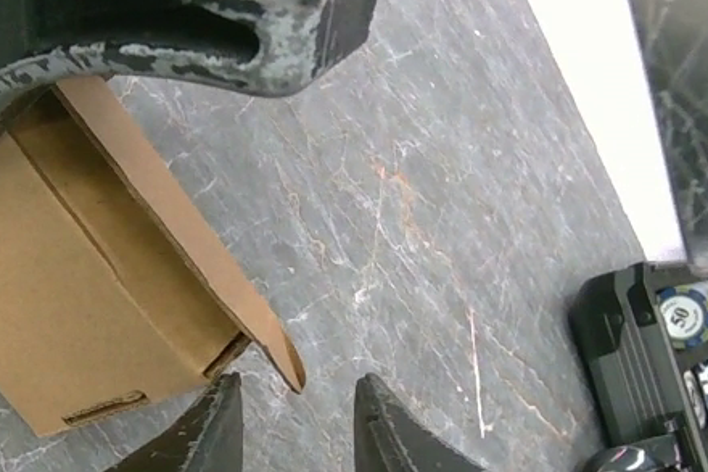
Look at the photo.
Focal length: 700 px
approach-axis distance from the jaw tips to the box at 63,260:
0.5 in
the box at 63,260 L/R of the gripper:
left
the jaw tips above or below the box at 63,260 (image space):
below
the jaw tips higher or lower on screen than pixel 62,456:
higher
